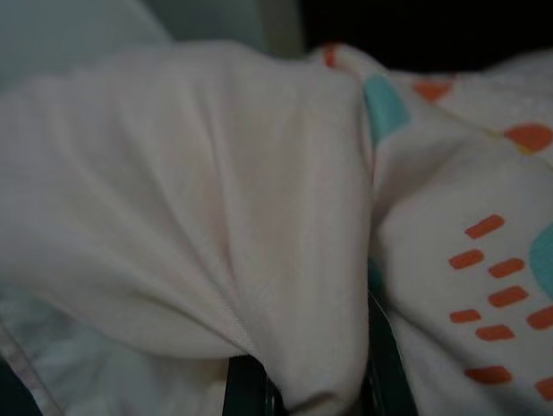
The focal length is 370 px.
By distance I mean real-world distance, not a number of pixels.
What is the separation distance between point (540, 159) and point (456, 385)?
0.061 m

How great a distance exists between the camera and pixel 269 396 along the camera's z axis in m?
0.064

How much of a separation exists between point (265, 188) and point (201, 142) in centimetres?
2.2

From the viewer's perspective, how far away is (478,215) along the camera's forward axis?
0.089 meters

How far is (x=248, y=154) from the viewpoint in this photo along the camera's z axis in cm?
8.3

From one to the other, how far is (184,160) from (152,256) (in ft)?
0.078

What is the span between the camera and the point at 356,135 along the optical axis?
0.084 metres

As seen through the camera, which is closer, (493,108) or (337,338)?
(337,338)

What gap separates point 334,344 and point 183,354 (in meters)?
0.038

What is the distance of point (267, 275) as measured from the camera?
2.70 inches

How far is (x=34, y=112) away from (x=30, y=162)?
20 millimetres

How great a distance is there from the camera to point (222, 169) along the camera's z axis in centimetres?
8.1

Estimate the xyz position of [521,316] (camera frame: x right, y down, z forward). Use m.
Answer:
(0.052, 0.023, 0.077)

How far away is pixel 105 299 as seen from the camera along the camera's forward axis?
84 mm

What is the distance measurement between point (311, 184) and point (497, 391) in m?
0.058

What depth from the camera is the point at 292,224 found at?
0.241ft

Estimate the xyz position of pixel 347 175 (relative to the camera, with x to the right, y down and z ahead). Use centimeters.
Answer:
(1.5, -0.7, 7.6)

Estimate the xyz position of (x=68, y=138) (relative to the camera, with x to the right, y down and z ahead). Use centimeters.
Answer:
(-5.7, -1.9, 9.9)

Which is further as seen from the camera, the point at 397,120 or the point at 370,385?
the point at 397,120

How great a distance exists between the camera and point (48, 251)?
0.085 metres

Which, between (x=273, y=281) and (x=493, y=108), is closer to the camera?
(x=273, y=281)
